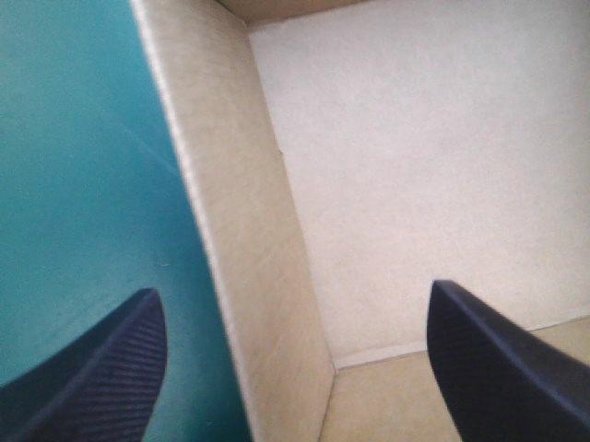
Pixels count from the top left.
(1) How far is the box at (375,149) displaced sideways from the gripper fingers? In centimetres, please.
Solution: 4.6 centimetres right
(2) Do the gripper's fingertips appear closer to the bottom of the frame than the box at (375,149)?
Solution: yes
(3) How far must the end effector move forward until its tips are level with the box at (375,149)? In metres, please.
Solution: 0.140 metres
